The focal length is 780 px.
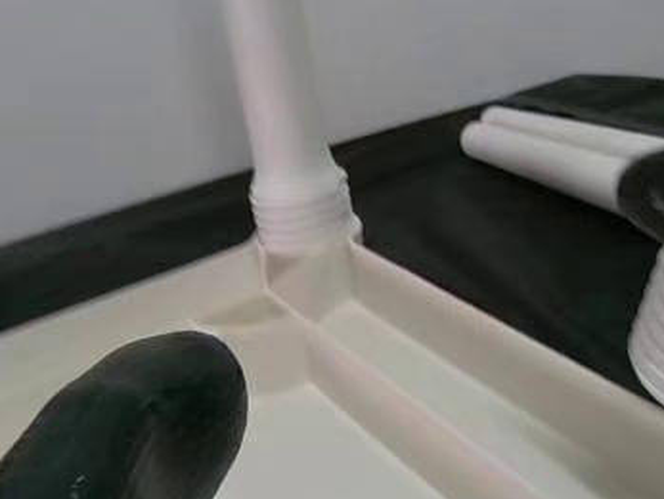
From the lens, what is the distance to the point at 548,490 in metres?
0.24

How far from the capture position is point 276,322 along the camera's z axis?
355 millimetres

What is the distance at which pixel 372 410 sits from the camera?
11.61 inches

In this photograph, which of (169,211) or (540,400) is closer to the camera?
(540,400)

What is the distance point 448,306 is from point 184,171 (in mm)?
260

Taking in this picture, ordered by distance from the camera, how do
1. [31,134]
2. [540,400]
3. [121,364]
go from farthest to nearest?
[31,134] > [540,400] > [121,364]

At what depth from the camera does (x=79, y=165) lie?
0.49m

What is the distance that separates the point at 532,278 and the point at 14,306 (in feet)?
0.95

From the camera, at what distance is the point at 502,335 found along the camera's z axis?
0.928ft

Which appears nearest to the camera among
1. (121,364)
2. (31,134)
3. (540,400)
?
(121,364)

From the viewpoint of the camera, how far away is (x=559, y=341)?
1.074ft

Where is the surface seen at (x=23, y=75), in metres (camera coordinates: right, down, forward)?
(-0.174, -0.098, 0.475)

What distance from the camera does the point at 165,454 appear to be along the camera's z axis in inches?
3.08

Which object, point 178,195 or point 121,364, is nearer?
point 121,364

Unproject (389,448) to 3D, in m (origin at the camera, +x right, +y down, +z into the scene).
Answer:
(0.021, 0.071, 0.276)

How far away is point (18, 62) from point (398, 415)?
1.055 ft

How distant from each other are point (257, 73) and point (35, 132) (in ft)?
0.66

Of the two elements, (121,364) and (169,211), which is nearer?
(121,364)

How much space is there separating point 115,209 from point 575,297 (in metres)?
0.29

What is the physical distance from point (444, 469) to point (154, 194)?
12.62 inches

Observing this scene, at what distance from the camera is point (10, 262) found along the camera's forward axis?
1.627 feet

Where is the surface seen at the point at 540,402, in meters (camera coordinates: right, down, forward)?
(0.073, 0.054, 0.267)

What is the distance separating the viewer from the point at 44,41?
0.48m
